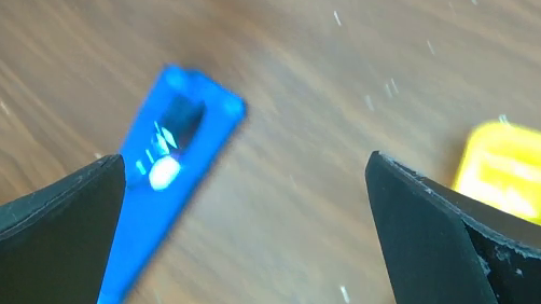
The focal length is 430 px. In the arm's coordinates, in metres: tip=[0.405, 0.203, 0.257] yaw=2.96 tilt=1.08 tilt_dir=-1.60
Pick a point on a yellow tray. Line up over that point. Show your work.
Yellow tray: at (523, 170)
Going straight down, the gripper lands at: (321, 180)
Offset right in the picture ≈ 0.159 m
Offset up in the picture ≈ 0.005 m
Picture right, in the arm's axes = (cos(yaw), sin(yaw)) = (cos(2.96), sin(2.96)) = (-0.984, 0.181)
Picture up, in the arm's axes = (-sin(yaw), cos(yaw)) = (-0.181, -0.984)
Move = offset right · picture right + offset up · picture up = 0.159 · (-0.984, 0.181) + 0.005 · (-0.181, -0.984) = (-0.157, 0.024) m
Goal = tip + move = (0.405, 0.203) + (-0.157, 0.024) = (0.248, 0.227) m
Distance to move = √((-0.157)² + 0.024²) = 0.159 m
Lined up before moving (within 0.02 m)? 0.159 ≥ 0.02, so no
